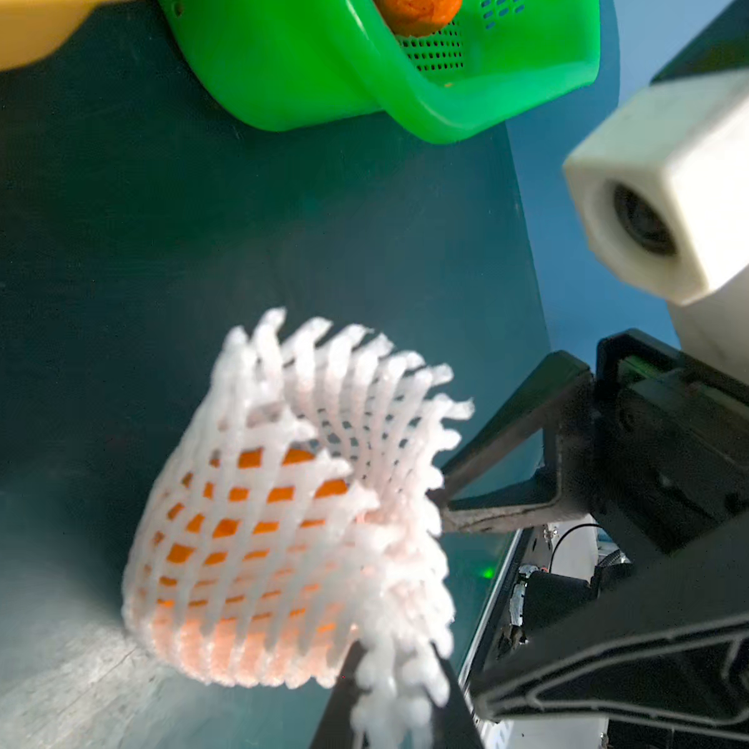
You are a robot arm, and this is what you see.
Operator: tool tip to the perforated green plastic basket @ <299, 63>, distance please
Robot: approximately 0.159 m
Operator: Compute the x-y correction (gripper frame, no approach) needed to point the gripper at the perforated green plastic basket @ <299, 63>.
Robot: left by 0.032 m and up by 0.117 m
